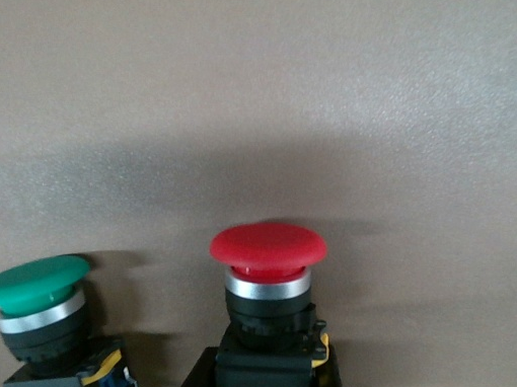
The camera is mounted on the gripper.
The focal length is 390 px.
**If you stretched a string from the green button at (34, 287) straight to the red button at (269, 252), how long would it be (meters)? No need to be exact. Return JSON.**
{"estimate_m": 0.09}

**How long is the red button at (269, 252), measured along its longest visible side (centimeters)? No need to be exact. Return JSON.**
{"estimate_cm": 4}

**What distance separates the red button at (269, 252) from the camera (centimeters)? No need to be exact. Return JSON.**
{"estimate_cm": 12}

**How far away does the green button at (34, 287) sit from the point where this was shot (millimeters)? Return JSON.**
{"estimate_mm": 138}

